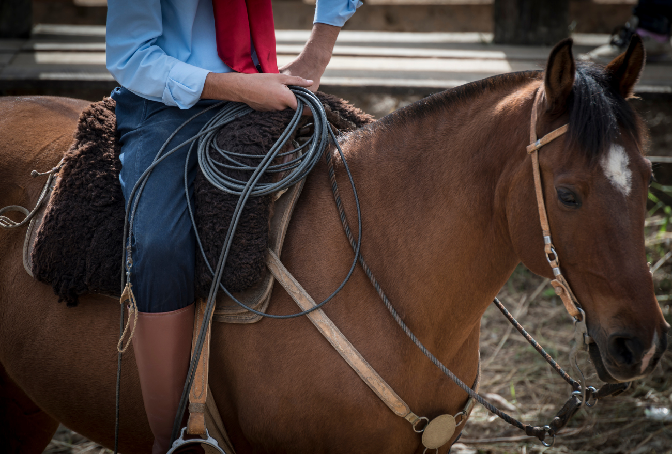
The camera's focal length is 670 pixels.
The shirt cuff at [184, 85] lies at a distance from the braided rope at [409, 333] of about 0.7 m.
The real width of the shirt cuff at [184, 85] is roughly 0.1 m.
